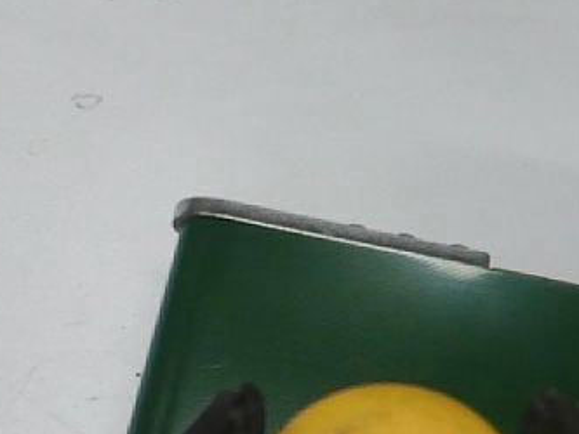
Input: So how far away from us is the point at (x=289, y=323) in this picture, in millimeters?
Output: 207
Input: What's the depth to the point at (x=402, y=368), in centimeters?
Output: 20.4
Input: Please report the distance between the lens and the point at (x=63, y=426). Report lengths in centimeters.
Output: 26.2
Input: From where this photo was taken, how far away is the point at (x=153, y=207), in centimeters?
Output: 29.2
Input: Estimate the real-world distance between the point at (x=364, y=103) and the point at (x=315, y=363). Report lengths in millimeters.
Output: 136
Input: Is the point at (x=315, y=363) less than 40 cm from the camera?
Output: yep
